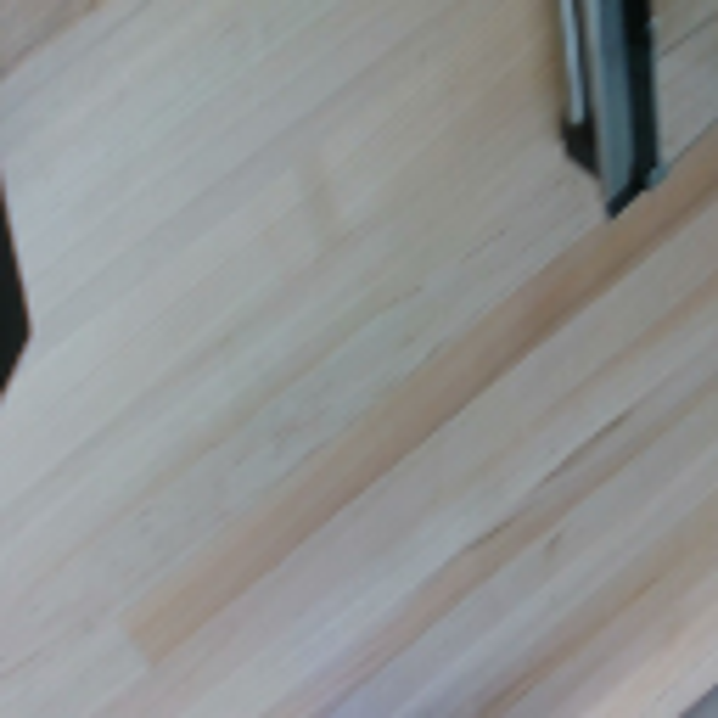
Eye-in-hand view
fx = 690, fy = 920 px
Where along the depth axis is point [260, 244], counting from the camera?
Approx. 299 mm.

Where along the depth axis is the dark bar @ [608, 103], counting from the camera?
Approx. 295 mm.

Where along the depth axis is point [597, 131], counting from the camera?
Approx. 302 mm.

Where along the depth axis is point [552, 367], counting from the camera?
Approx. 387 mm.

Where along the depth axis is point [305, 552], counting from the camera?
Approx. 377 mm.

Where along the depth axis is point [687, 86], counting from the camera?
Approx. 342 mm.

